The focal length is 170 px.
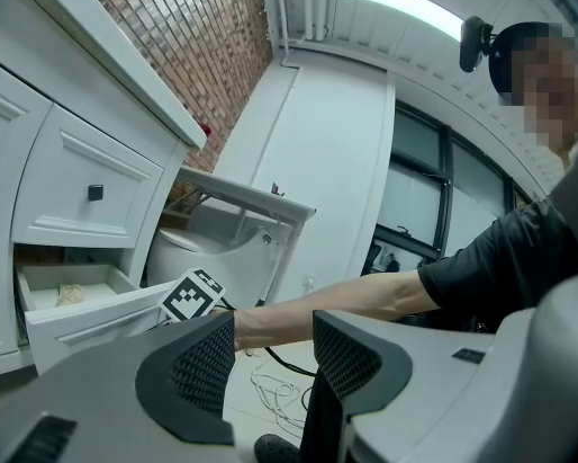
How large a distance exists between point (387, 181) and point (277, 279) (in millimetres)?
1564

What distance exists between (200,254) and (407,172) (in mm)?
2057

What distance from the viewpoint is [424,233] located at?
154.0 cm

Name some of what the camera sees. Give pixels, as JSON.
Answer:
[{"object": "drawer", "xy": [88, 306]}]

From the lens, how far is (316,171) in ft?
4.167

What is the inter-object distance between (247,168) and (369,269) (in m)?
1.401

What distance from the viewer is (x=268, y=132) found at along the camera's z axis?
1.329m

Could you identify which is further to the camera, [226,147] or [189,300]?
[226,147]

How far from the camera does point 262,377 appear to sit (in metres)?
0.589

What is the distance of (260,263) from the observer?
0.763 meters

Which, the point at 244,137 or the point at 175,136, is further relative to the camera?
the point at 244,137

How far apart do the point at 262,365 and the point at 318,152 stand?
1447 mm

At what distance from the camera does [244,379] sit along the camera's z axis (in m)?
0.551

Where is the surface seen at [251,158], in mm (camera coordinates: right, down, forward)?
(-308, -607, 1312)

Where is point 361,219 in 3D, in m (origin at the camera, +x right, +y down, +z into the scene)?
(0.538, -0.090, 1.211)

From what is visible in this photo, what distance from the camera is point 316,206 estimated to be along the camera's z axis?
48.93 inches

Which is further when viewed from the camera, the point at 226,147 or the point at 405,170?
the point at 405,170

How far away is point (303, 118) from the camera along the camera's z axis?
132.5cm
